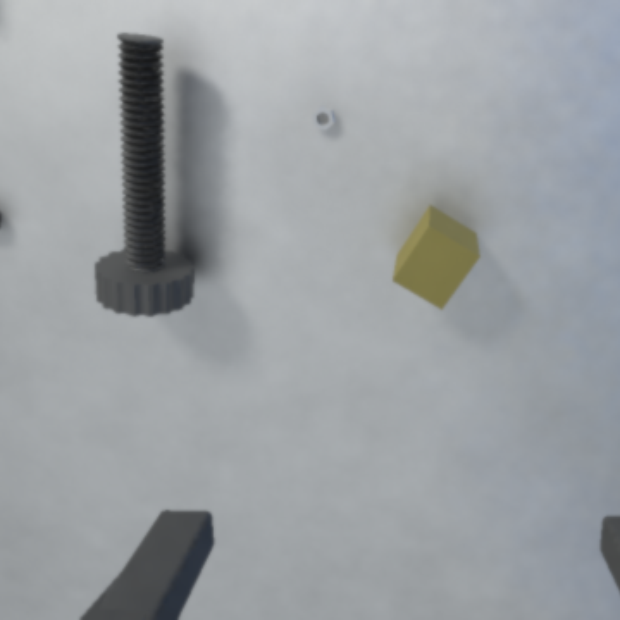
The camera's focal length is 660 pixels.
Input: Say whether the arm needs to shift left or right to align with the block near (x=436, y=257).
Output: Right
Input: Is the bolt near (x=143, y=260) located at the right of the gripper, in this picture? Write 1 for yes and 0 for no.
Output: 0
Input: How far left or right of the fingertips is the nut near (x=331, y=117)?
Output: 3.7 centimeters left
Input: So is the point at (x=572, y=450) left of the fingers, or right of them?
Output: Right
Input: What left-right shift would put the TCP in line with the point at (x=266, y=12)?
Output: 6.6 centimeters left
